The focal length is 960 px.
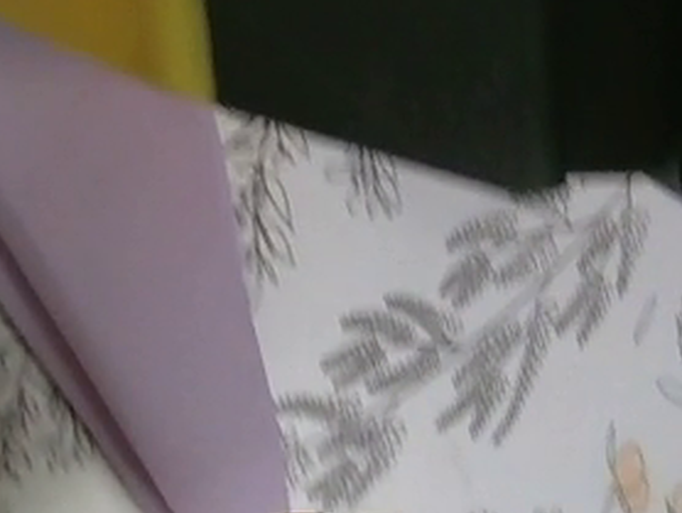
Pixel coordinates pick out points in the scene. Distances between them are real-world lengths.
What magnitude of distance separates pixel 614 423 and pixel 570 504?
0.019 meters

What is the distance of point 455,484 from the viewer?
162mm

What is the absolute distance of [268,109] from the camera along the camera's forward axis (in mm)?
88

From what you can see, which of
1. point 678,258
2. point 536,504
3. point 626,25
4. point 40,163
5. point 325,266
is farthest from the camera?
point 678,258

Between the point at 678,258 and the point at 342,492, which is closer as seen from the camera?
the point at 342,492

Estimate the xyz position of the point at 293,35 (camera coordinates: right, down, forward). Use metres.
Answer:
(-0.004, -0.020, 0.085)

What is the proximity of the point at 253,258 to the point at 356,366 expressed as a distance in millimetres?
25

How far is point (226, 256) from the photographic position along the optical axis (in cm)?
13.4

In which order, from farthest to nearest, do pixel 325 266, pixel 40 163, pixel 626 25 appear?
1. pixel 325 266
2. pixel 40 163
3. pixel 626 25

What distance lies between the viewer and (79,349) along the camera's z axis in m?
0.120

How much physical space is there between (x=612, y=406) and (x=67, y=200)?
0.117 meters

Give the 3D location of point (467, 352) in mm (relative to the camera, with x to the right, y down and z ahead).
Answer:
(21, 16, 164)

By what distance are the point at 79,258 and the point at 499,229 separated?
7.8 cm

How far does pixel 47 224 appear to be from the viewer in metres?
0.118

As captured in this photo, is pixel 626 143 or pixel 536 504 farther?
pixel 536 504

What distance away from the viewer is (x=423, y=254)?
15.8 cm

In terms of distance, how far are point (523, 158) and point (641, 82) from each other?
1.5cm

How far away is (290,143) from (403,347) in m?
0.038

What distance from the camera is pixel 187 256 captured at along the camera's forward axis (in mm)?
130

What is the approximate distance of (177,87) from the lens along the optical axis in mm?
87

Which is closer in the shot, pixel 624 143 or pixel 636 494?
pixel 624 143

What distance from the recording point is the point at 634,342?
19.4 cm

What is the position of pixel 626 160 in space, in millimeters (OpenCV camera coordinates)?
(29, -10, 96)
